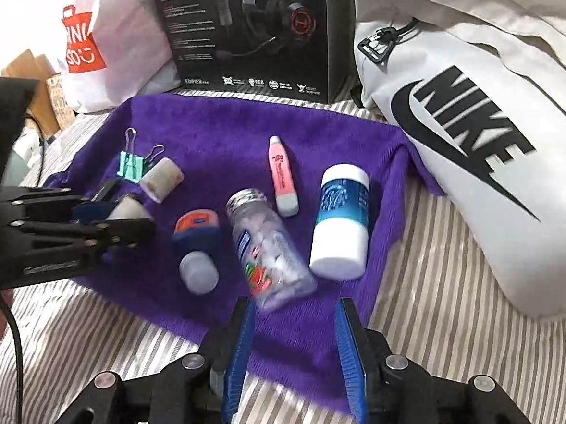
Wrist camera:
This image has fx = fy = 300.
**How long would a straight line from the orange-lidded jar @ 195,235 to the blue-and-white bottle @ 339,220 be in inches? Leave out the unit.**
3.9

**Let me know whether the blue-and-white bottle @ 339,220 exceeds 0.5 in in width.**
yes

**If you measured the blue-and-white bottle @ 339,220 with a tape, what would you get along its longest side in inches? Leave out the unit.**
3.3

